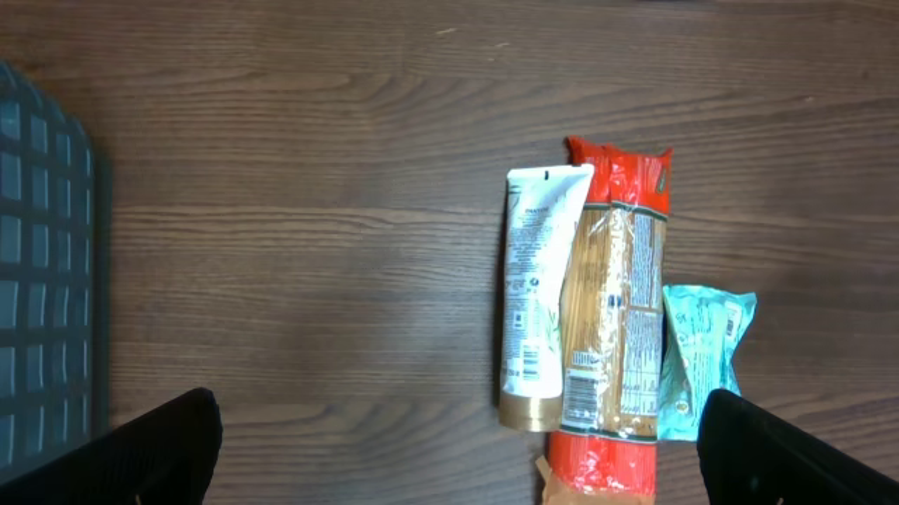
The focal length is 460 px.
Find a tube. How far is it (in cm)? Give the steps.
Location: (548, 190)
Opposite edges: (516, 428), (551, 168)
Apparent size = √((551 − 516)² + (428 − 168)²) = 262 px
Physical size ≈ 20.8 cm
Distance from the camera = focal length × physical size / apparent size = 460 × 20.8 / 262 = 36.5 cm
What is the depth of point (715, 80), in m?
0.436
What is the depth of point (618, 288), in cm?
36.3
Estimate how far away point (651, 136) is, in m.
0.422
